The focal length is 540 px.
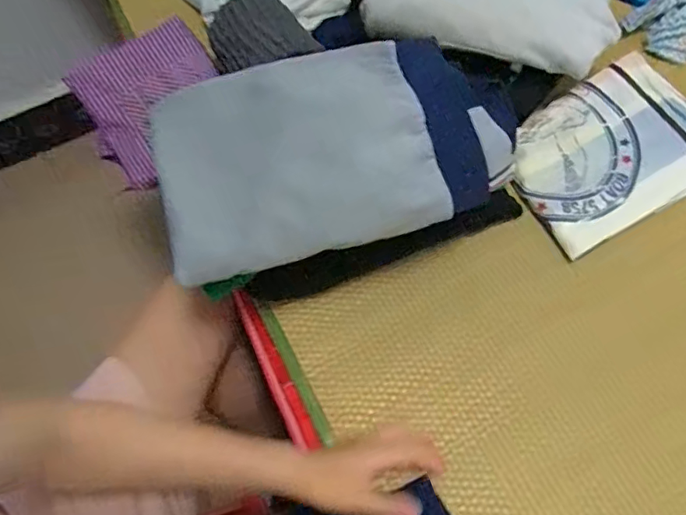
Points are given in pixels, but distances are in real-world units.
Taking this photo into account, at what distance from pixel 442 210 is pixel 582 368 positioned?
244 millimetres

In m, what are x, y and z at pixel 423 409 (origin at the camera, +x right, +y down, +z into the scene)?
(0.089, 0.163, 0.590)

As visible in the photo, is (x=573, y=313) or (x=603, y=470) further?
(x=573, y=313)

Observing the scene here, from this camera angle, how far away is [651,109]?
26.91 inches

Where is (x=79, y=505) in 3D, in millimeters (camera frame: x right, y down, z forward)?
(-219, 207, 493)

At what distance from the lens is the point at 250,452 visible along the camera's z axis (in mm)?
493

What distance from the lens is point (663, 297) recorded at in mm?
601

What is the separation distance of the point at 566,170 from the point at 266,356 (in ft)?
1.44

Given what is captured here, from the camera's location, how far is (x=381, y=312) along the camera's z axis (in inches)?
25.16

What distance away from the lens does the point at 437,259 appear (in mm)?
661

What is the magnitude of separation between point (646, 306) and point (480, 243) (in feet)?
0.66

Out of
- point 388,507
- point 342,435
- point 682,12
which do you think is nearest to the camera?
point 388,507

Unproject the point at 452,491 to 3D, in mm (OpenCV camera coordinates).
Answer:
(112, 234, 553)

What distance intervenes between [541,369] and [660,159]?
321mm

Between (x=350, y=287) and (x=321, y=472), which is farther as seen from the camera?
(x=350, y=287)

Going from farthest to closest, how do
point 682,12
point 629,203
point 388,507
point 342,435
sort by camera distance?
point 682,12
point 629,203
point 342,435
point 388,507

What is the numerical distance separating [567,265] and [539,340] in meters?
0.10

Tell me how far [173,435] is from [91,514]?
0.10m

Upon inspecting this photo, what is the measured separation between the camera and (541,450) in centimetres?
55.7

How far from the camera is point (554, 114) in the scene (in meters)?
0.70

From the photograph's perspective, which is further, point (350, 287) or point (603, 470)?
point (350, 287)

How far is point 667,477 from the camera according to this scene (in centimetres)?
53.0

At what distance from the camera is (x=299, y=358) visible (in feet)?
2.06
